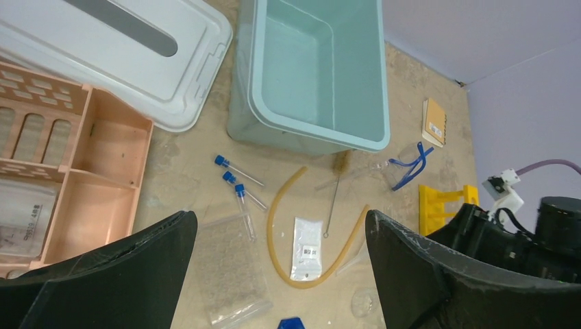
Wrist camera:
Is the straight-line separation between the white packet and the gripper's fingertips at most 260 mm?
Answer:
No.
quick one: in the image, would the blue cap at x=229, y=177 go down or up to get to the white packet?
Answer:
down
In this photo, is the blue cap at x=229, y=177 on the left or the right side of the gripper?
Answer:
left
Does forward motion of 400 mm put the gripper's fingertips on the far side of the point level with the blue cap at x=229, y=177?
Answer:
Yes.
